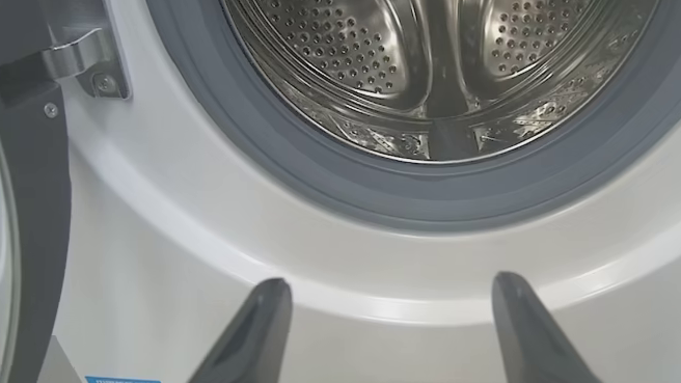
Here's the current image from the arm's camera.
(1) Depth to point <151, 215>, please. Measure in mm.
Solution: Maybe 339 mm.
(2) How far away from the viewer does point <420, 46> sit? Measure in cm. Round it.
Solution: Around 58 cm.
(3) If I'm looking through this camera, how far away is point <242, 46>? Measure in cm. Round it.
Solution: Depth: 31 cm.
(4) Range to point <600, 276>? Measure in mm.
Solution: That's 348 mm.
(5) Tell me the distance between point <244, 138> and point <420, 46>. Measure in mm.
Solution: I get 333 mm.
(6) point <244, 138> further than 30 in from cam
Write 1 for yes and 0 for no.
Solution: 0
